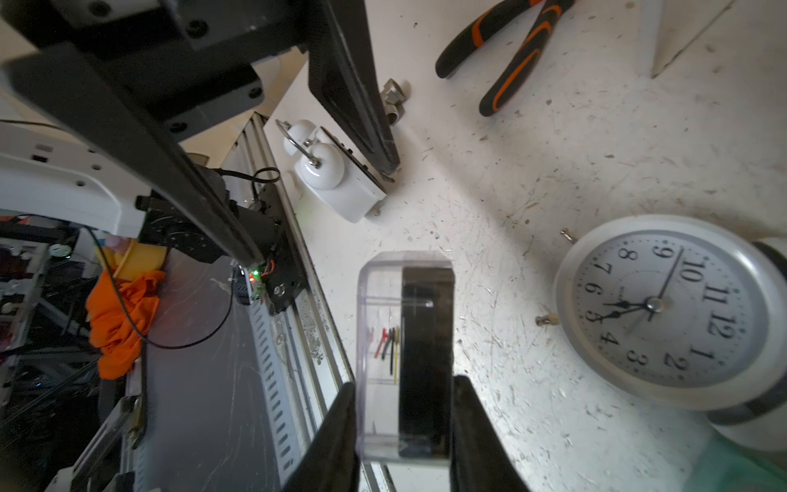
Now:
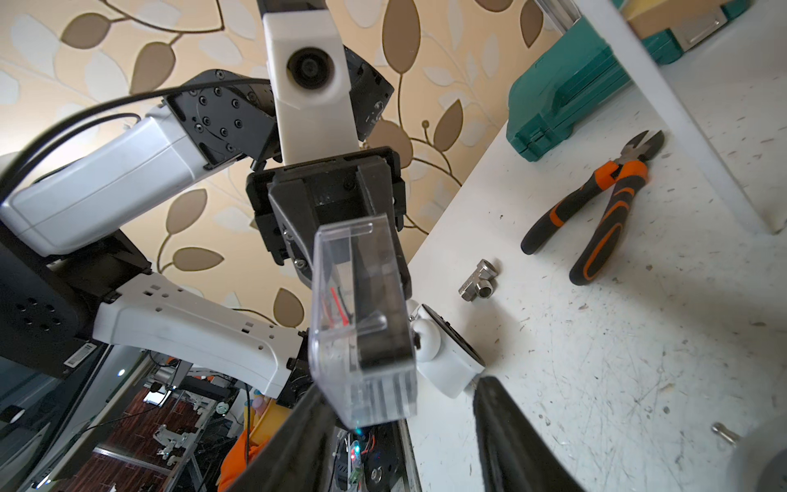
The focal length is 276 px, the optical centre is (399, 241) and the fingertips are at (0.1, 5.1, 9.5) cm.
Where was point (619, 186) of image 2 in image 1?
[549, 2]
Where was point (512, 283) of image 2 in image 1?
[420, 110]
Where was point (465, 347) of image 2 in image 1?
[369, 175]
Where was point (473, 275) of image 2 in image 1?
[379, 97]
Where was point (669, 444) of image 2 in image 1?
[522, 244]
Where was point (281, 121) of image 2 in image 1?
out of view
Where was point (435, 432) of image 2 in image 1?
[336, 252]
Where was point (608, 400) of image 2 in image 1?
[487, 217]
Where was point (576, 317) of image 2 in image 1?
[475, 148]
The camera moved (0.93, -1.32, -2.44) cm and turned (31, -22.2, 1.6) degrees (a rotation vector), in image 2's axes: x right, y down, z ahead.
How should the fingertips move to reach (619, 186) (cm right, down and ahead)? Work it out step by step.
In image 1: (549, 2)
Lens distortion: small, but non-square pixels can throw off triangulation
Depth by eye ≈ 24.5 cm
Right of the camera ≈ 19.5 cm
Down from the camera ≈ -4.5 cm
Offset = (right, down, depth) − fingertips = (19.5, -4.5, 24.5) − (0.1, 5.1, 9.5) = (19.4, -9.6, 15.0) cm
Between the fingers? no
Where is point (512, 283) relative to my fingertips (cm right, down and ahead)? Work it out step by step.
In image 1: (420, 110)
Lens distortion: small, but non-square pixels can throw off triangulation
Depth by eye ≈ 31.0 cm
Right of the camera ≈ 12.7 cm
Down from the camera ≈ 4.5 cm
Offset = (right, down, depth) − fingertips = (12.7, 4.5, 31.0) − (0.1, 5.1, 9.5) = (12.6, -0.6, 21.5) cm
Between the fingers? no
